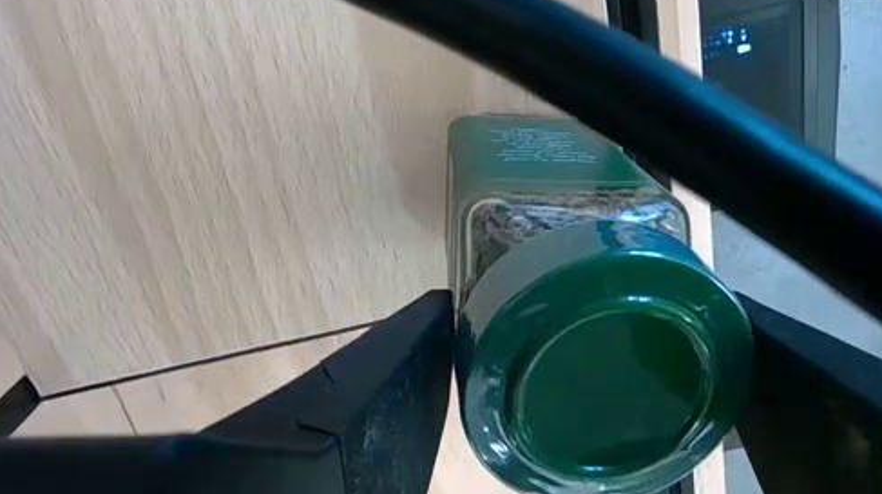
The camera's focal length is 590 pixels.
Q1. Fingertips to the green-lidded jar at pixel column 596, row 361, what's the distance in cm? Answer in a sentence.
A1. It's 2.6 cm.

